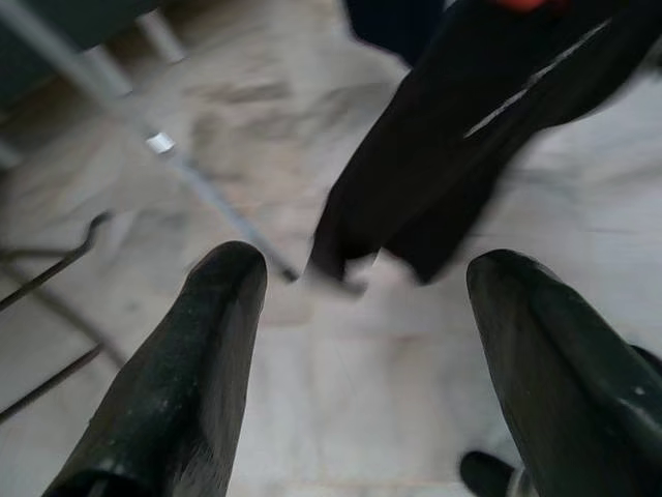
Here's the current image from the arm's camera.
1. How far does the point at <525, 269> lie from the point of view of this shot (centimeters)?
roughly 8.5 cm
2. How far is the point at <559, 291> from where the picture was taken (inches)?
roughly 3.0 in
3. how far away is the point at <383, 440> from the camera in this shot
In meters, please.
roughly 0.739 m
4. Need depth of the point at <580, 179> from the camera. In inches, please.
roughly 35.2 in
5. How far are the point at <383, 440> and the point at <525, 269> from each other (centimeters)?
roughly 73.9 cm
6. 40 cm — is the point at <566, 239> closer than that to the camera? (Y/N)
N
